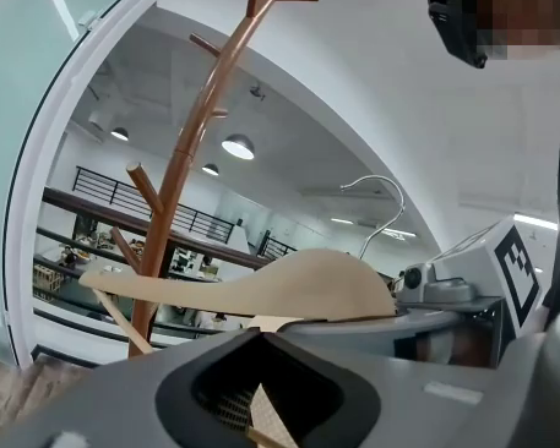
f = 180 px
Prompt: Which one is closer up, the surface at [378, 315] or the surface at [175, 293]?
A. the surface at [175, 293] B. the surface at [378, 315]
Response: B

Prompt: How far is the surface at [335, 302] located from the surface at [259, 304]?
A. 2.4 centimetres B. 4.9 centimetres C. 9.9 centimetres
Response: B

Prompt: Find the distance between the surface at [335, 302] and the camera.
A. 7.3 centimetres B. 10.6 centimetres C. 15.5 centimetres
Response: B

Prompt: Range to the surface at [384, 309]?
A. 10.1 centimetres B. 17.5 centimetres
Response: A

